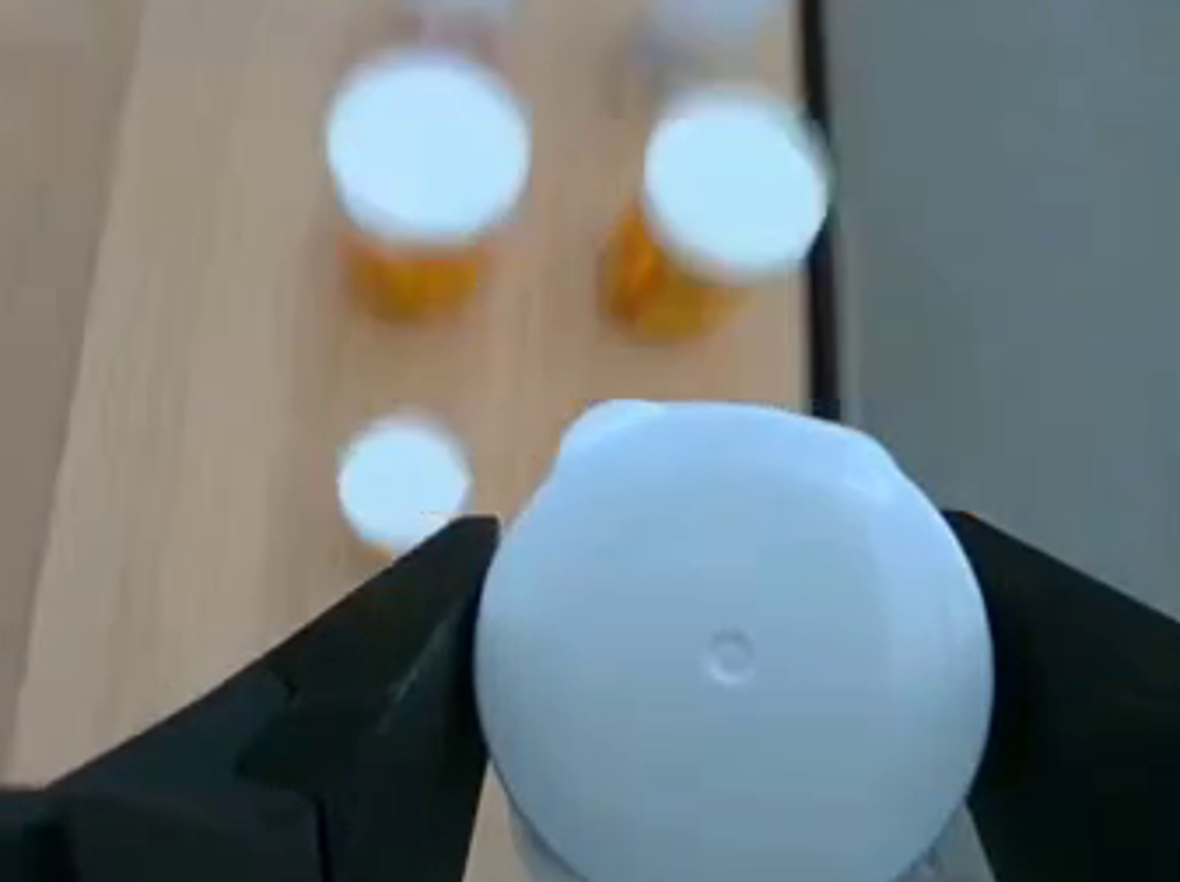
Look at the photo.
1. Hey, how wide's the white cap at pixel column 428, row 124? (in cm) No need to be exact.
roughly 4 cm
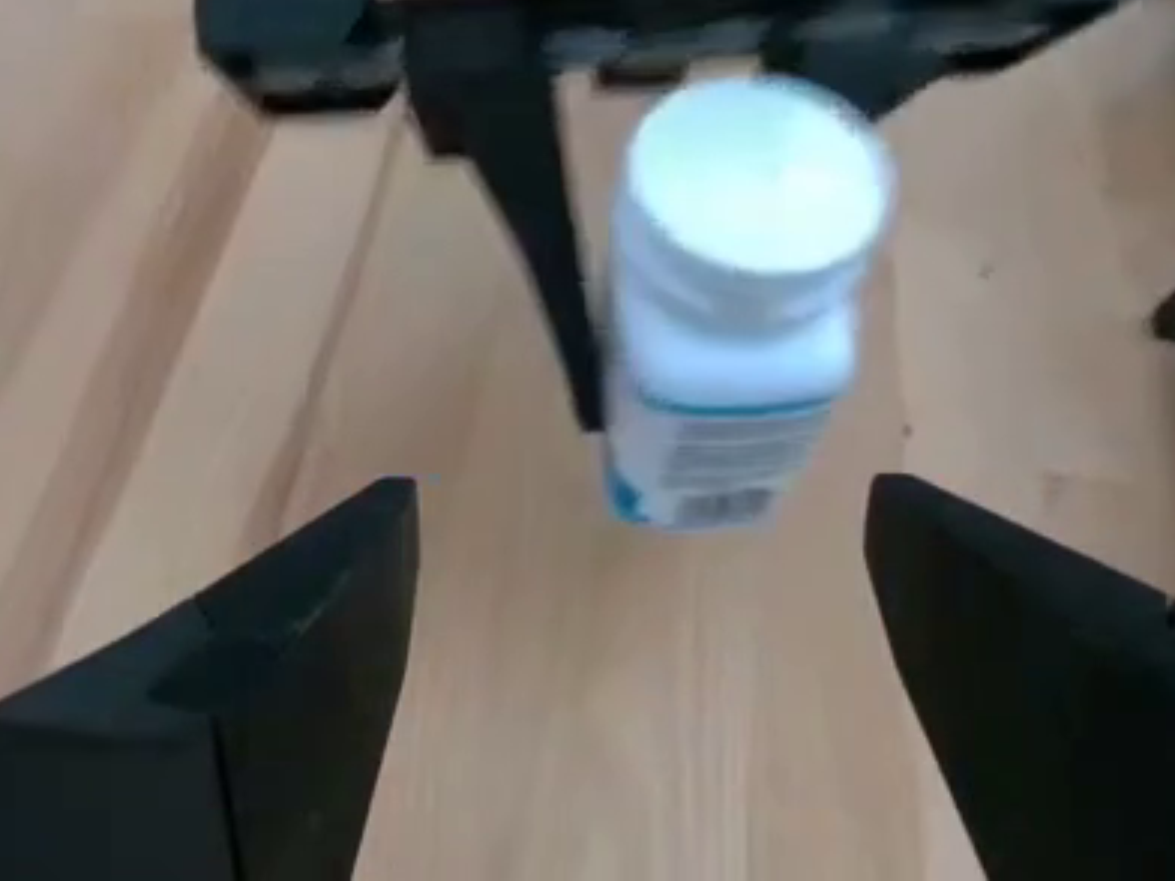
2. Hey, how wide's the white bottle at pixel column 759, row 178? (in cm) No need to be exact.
roughly 4 cm
